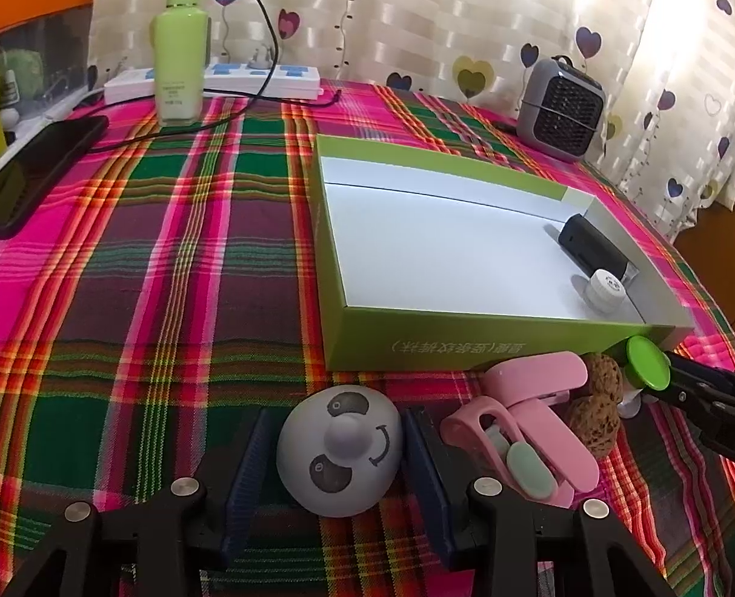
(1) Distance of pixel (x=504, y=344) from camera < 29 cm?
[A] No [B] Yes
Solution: B
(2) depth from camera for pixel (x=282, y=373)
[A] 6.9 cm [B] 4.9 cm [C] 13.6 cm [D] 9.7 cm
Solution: C
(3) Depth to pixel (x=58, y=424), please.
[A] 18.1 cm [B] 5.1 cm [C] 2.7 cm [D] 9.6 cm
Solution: D
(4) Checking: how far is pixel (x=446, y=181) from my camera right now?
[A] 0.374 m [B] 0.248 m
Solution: B
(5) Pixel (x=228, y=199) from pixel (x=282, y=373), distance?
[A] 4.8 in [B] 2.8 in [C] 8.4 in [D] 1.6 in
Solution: A
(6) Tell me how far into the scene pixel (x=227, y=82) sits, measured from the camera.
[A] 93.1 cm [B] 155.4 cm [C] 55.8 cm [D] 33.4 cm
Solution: D
